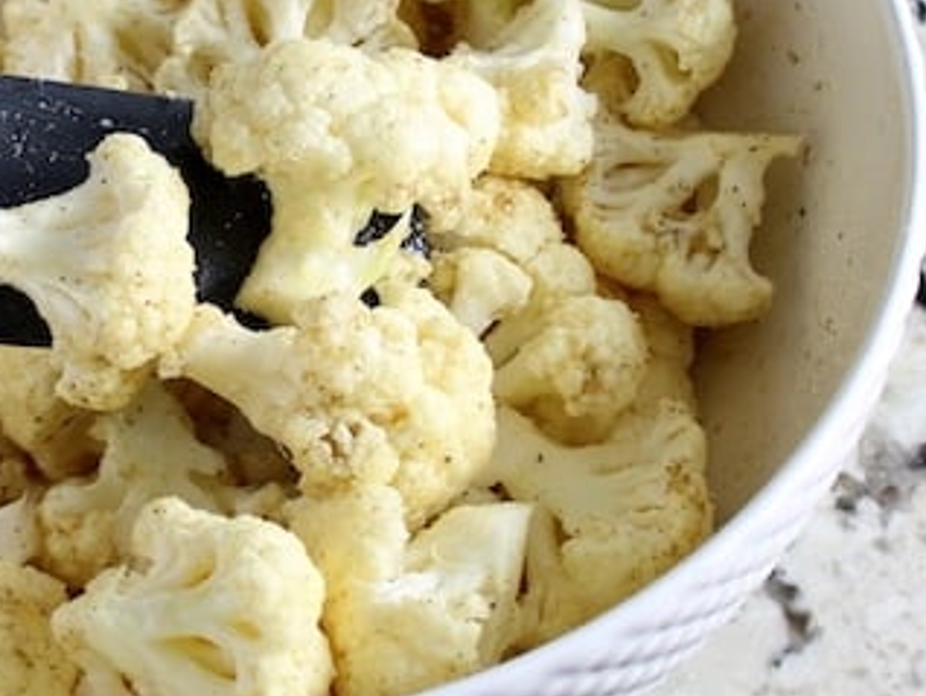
What's the camera depth reading for the cauliflower floret located at (356, 391)? About 56.4 cm from the camera.
wondering how long the cauliflower floret located at (356, 391) is That's around 5.4 cm.
